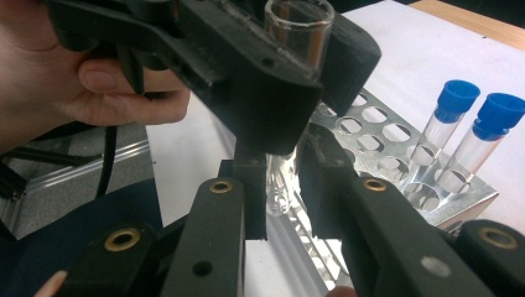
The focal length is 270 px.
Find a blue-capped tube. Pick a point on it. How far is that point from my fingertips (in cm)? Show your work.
Where the fingertips would meet: at (283, 169), depth ≈ 11.2 cm
Blue-capped tube: at (500, 114), depth ≈ 12.2 cm
Forward = object depth − fingertip depth = 12.2 − 11.2 = 1.0 cm
Right of the fingertips ≈ 10.1 cm
Down from the fingertips ≈ -2.4 cm
Distance = √(forward² + right² + down²) = √(1.0² + 10.1² + (-2.4)²) = 10.4 cm
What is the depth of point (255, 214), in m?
0.082
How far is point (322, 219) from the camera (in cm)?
8.4
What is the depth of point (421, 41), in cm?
40.2
